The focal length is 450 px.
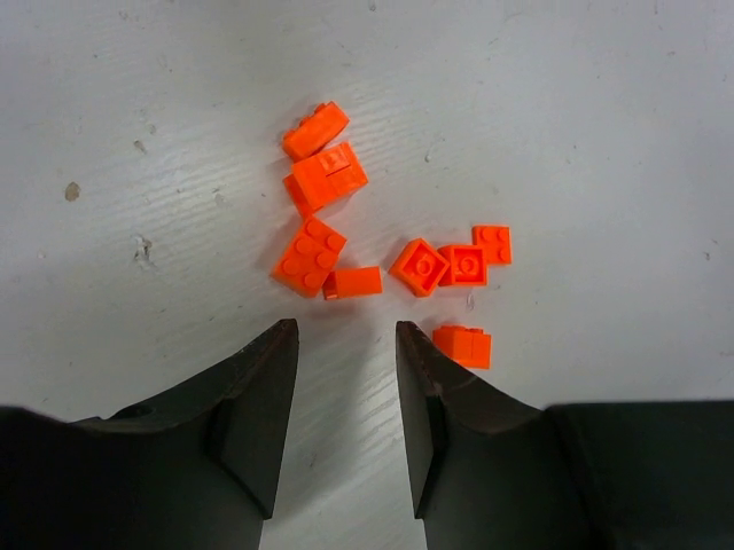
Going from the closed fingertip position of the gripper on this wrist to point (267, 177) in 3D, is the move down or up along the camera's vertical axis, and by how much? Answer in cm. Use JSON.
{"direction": "up", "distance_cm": 5.3}

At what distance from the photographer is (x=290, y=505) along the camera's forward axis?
151 millimetres

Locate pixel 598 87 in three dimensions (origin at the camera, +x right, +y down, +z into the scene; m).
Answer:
(0.111, -0.095, 0.217)

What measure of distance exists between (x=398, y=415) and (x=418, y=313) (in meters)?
0.04

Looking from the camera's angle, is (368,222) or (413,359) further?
(368,222)

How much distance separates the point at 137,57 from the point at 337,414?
0.14 meters

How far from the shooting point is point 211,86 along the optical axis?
15.2 centimetres

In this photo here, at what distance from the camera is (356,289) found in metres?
0.15

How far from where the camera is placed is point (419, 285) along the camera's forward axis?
0.16 m

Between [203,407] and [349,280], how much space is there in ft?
0.26

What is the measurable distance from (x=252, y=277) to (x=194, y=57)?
77 millimetres

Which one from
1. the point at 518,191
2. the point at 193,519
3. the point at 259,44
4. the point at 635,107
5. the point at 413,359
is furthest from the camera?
the point at 635,107

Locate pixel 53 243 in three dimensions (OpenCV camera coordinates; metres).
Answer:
(-0.094, -0.011, 0.132)

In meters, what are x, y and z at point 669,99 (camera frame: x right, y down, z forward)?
(0.158, -0.096, 0.234)

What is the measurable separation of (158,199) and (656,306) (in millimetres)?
225

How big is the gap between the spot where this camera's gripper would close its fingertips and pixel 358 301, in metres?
0.02

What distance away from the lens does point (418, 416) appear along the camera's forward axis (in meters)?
0.10

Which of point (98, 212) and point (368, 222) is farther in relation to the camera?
point (368, 222)

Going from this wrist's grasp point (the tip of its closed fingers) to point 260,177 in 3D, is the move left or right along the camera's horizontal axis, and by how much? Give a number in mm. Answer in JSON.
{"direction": "left", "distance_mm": 32}

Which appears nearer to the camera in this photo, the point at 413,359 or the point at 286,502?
the point at 413,359

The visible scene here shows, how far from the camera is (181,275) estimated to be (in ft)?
0.47

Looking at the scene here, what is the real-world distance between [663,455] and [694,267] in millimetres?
249

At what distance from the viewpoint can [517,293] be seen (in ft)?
0.62

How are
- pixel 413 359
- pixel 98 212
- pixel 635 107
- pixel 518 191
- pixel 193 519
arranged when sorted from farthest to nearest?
pixel 635 107, pixel 518 191, pixel 98 212, pixel 413 359, pixel 193 519

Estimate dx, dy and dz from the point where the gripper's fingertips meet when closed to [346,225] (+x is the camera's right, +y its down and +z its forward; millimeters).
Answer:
(-3, -37, 16)

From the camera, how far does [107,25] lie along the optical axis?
0.467 ft

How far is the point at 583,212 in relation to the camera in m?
0.21
